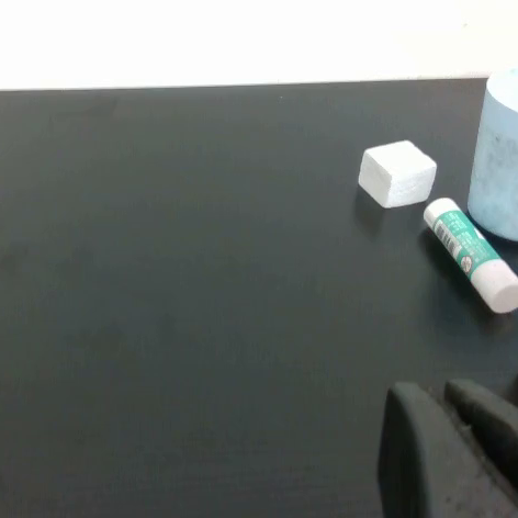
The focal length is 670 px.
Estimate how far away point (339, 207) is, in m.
0.449
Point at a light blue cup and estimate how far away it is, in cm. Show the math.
Location: (500, 182)
Endpoints: (499, 74), (499, 235)
Size in the image = 235 - 74 = 161 px
Real size ~ 10.0 cm
Distance from the camera = focal length * real size / size in the image = 670 * 10.0 / 161 = 41.6 cm
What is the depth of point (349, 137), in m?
0.529
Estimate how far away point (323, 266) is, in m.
0.399
